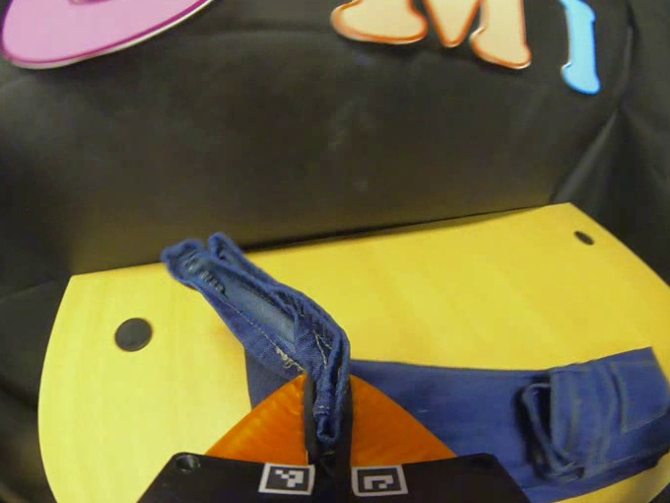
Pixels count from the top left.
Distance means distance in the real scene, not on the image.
The segment joining the point at (395,154) and the point at (203,79) has a length of 25 cm.
The distance between the lens and the point at (338,66) is 27 cm.
Relative to the camera, the point at (418,339) sits at a depth of 33 cm.
